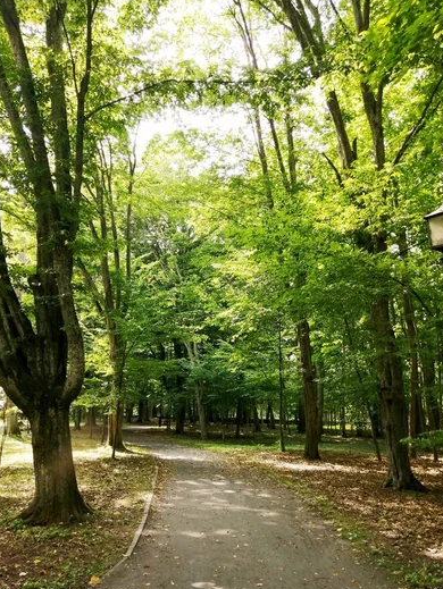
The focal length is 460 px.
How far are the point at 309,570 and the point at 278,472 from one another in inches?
290

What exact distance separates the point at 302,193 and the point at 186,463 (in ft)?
29.6

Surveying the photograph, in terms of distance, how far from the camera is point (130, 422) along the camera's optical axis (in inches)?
1598

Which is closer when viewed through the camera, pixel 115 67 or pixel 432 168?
pixel 115 67

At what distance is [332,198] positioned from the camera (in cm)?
1013

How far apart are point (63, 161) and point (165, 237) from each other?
1922 centimetres

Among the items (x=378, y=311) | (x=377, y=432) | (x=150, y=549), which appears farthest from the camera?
(x=377, y=432)

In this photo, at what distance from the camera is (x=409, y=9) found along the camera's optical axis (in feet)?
16.0

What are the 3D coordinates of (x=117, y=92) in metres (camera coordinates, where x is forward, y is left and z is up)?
(8.97, 2.03, 3.94)

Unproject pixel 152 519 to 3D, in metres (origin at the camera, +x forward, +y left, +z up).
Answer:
(7.75, 1.17, -3.81)

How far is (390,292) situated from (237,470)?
7463mm

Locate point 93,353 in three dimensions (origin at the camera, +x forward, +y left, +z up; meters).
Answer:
(16.98, 4.74, -2.19)

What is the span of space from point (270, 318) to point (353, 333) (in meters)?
5.31

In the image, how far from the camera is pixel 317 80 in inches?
320

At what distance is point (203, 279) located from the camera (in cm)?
2670

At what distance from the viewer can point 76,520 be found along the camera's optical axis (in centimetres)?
730

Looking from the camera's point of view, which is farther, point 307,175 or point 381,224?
point 307,175

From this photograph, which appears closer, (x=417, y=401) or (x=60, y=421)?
(x=60, y=421)

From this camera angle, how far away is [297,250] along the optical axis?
33.5 ft

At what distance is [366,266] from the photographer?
27.8ft

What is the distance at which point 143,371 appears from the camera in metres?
19.0

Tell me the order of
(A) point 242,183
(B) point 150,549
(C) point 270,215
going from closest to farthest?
(B) point 150,549, (C) point 270,215, (A) point 242,183

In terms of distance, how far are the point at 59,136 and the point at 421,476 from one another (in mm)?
11898
